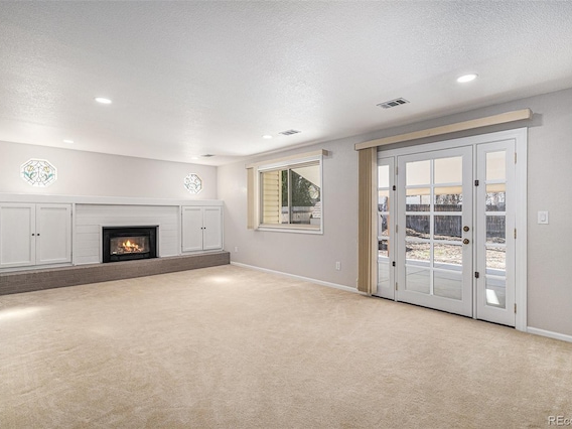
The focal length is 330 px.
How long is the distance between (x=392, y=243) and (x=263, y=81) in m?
2.82

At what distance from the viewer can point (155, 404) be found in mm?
2160

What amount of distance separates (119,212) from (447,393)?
6.22 meters

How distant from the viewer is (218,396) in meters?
2.25

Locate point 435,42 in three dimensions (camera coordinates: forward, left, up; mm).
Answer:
(2366, -1076, 1234)

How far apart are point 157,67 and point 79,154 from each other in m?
4.55

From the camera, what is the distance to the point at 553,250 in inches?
129

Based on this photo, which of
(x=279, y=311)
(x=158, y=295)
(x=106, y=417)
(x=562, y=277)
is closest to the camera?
(x=106, y=417)

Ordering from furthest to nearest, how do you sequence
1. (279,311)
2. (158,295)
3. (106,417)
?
(158,295)
(279,311)
(106,417)

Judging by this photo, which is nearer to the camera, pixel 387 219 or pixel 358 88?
pixel 358 88

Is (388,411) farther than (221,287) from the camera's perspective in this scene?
No

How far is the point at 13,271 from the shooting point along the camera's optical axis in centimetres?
527

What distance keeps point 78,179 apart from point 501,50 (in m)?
6.81

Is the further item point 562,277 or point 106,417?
point 562,277

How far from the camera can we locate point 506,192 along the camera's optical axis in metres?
3.59

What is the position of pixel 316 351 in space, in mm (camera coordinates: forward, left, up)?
(2957, -276, -1228)

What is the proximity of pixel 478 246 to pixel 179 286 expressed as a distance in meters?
4.45

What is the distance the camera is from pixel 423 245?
14.0 ft

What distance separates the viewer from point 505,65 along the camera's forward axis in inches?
107

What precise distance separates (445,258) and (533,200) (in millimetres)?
1133

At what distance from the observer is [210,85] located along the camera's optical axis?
318 cm

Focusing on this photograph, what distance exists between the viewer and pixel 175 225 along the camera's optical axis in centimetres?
726

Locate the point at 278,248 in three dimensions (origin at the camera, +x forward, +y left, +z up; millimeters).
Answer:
(6519, 146, -663)
